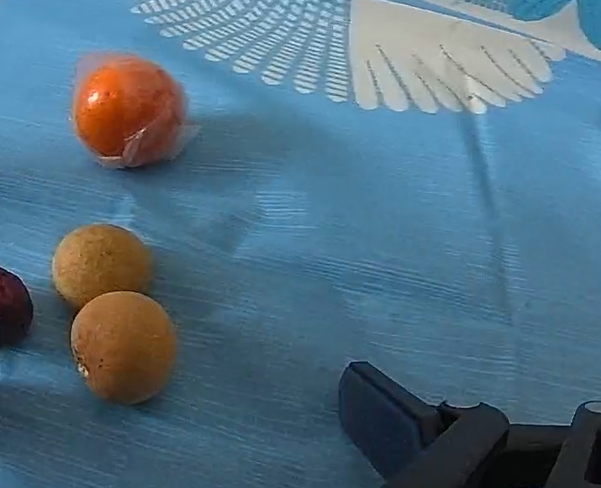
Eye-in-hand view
The surface at x=138, y=230 is it farther from camera than the surface at x=221, y=417?
a. No
b. Yes

b.

I need to know if the surface at x=179, y=306 is closer than 5 inches to the camera.
a. No
b. Yes

a.

Which is farther out, the surface at x=505, y=154 or the surface at x=482, y=352?
a. the surface at x=505, y=154
b. the surface at x=482, y=352

a.

What distance is the surface at x=531, y=297 from the camera at?
a. 4.7 inches
b. 2.8 inches
c. 7.9 inches

c.

Tell me the distance from the viewpoint to the surface at x=577, y=333.
a. 4.1 inches
b. 2.2 inches
c. 7.6 inches

c.

Say how far the surface at x=179, y=306 is from the surface at x=577, y=333.
a. 5.1 inches
b. 9.6 inches

a.

How far are the surface at x=531, y=297 and the surface at x=505, y=154 from each other?
a. 6.3 inches
b. 3.2 inches

b.

